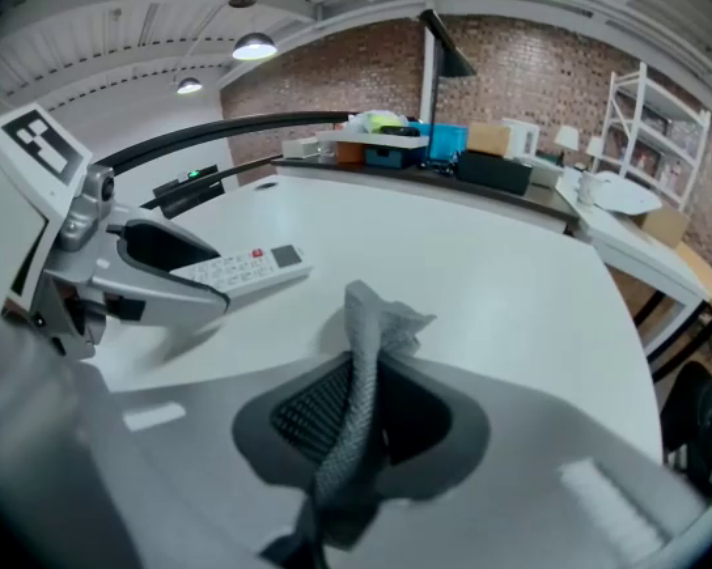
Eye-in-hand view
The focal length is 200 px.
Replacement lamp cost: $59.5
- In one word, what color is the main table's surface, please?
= White
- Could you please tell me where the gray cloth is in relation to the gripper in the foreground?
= Between the gripper's jaws
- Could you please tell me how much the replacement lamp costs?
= The replacement lamp costs $59.5.
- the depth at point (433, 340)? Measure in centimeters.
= 13.6
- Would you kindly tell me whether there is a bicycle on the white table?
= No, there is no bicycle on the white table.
